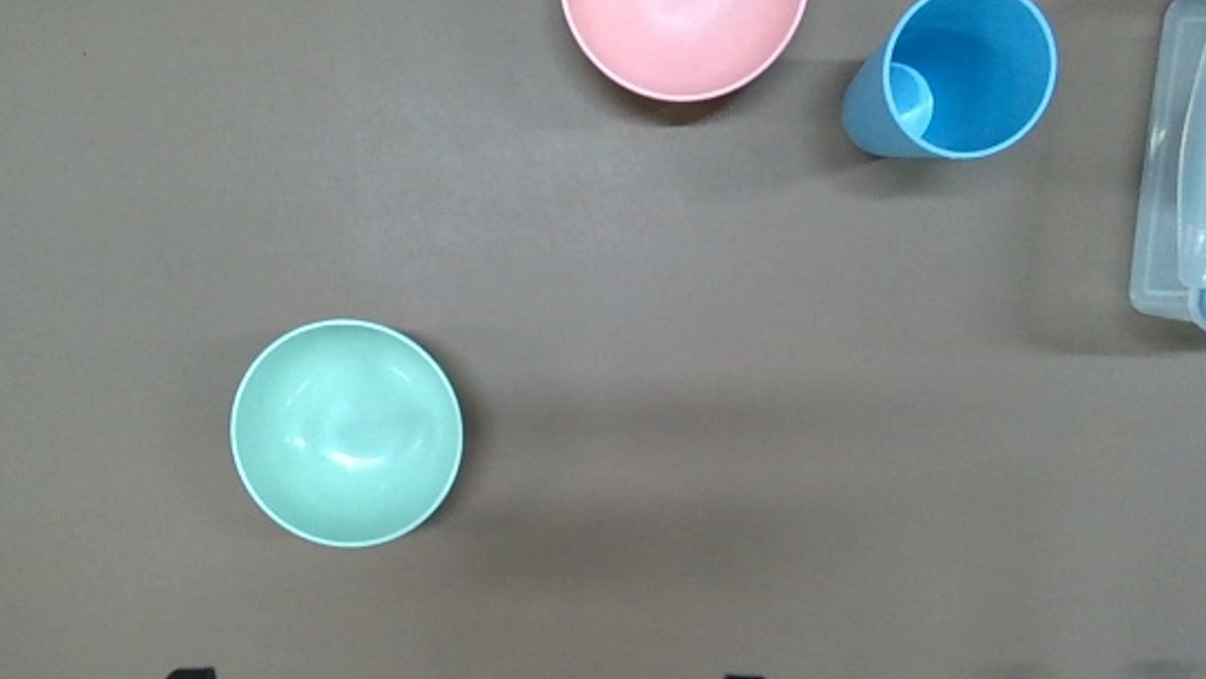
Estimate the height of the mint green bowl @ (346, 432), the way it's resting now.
I'd say 1.6 inches.
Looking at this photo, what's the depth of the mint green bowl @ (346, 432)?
I'd say 21.4 inches.
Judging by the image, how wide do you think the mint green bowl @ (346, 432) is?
5.4 inches wide.
